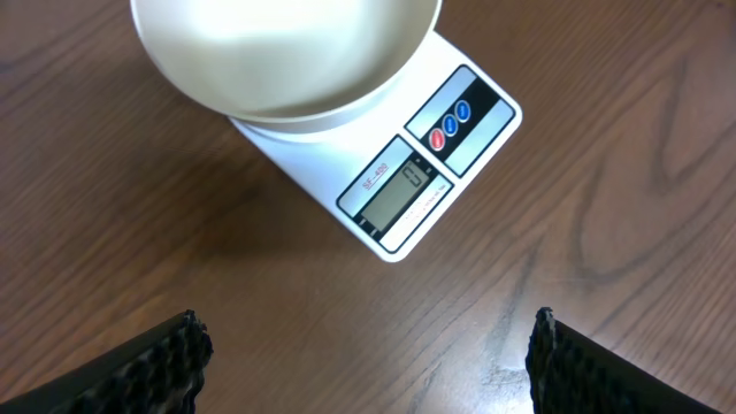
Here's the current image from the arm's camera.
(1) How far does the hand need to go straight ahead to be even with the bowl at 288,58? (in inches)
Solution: 8 in
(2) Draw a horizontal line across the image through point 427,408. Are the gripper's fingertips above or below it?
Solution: Above
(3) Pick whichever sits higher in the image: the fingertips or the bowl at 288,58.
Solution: The bowl at 288,58
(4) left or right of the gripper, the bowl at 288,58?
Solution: Left
